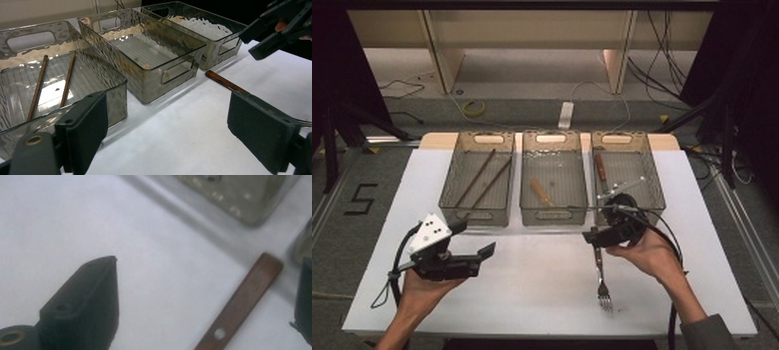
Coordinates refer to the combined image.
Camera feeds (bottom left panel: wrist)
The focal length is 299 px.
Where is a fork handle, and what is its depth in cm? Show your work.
Pixel: (233, 317)
Edges: (219, 314), (238, 328)
Apparent size = sqrt((238 - 219)**2 + (328 - 314)**2) = 24 px
Real size ~ 1.4 cm
Distance from the camera = focal length * real size / apparent size = 299 * 1.4 / 24 = 17.4 cm
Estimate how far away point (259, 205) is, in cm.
17.5
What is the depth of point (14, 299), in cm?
20.5
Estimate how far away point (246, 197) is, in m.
0.174
